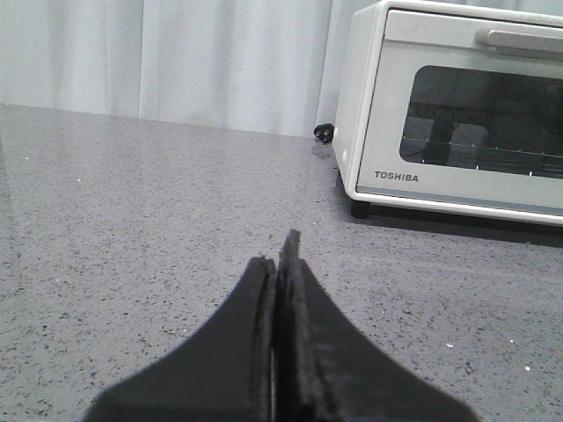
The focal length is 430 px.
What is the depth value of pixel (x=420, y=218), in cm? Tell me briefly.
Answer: The range from the camera to pixel (x=420, y=218) is 45.2 cm.
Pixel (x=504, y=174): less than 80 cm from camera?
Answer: yes
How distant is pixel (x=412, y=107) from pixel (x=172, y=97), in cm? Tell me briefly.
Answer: The real-world distance between pixel (x=172, y=97) and pixel (x=412, y=107) is approximately 49.3 cm.
